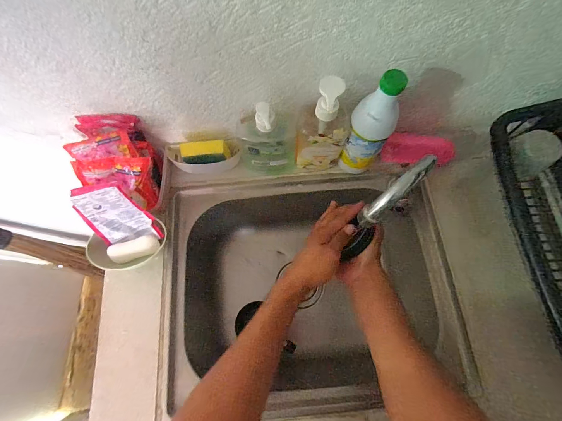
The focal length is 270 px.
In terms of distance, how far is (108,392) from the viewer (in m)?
0.432

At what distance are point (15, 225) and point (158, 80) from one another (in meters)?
0.859

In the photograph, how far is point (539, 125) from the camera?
433 millimetres

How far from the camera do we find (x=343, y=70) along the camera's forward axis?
1.261ft

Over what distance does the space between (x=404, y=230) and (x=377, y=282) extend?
0.184 m

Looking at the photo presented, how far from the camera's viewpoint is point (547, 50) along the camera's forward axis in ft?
1.261

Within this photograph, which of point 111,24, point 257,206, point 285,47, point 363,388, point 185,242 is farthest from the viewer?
point 257,206

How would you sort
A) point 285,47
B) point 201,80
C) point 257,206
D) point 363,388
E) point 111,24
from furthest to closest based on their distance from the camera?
1. point 257,206
2. point 363,388
3. point 201,80
4. point 285,47
5. point 111,24

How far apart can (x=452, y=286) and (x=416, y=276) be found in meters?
0.059

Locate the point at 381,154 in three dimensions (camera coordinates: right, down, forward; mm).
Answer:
(190, -106, 517)

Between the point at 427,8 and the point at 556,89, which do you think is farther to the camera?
the point at 556,89

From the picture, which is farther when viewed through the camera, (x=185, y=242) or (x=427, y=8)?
(x=185, y=242)

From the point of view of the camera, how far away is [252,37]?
0.325 meters

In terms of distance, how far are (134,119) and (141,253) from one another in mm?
218

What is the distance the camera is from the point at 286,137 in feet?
1.557

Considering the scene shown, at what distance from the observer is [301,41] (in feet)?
1.101

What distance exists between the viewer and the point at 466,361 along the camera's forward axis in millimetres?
434

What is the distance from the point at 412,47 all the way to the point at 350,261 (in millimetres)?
309

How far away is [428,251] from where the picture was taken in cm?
49.6

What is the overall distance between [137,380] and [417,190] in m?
0.593

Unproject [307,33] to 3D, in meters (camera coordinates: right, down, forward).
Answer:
(0.032, -0.211, 0.326)

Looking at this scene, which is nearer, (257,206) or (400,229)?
(400,229)

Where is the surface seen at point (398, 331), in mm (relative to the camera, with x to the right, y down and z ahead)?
(160, 164, 372)
